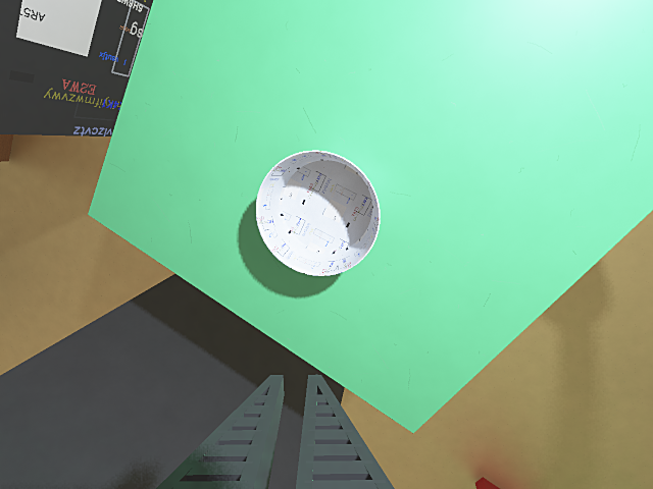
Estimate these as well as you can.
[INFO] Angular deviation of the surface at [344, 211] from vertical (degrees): 90
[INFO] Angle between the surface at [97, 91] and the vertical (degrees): 0
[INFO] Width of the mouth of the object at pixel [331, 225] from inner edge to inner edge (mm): 129
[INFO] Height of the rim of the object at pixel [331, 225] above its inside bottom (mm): 50
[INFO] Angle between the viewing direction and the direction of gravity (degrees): 21
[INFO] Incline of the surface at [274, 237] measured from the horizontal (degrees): 79
